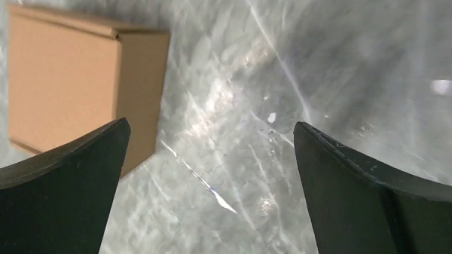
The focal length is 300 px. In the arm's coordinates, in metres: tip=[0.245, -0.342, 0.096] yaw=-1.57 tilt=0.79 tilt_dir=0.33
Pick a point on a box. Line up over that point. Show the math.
Box: pixel (84, 71)
Going straight down, the gripper lands at: (246, 104)
Offset right in the picture ≈ -0.096 m
Offset up in the picture ≈ 0.025 m
Picture right, in the arm's axes = (cos(yaw), sin(yaw)) = (cos(-1.57), sin(-1.57)) = (0.001, -1.000)
Picture up, in the arm's axes = (-sin(yaw), cos(yaw)) = (1.000, 0.001)
Move = offset right · picture right + offset up · picture up = -0.096 · (0.001, -1.000) + 0.025 · (1.000, 0.001) = (0.025, 0.096) m
Goal = tip + move = (0.245, -0.342) + (0.025, 0.096) = (0.270, -0.246) m
Length of the move = √(0.025² + 0.096²) = 0.099 m
Lined up to begin with (within 0.02 m)? 0.099 ≥ 0.02, so no
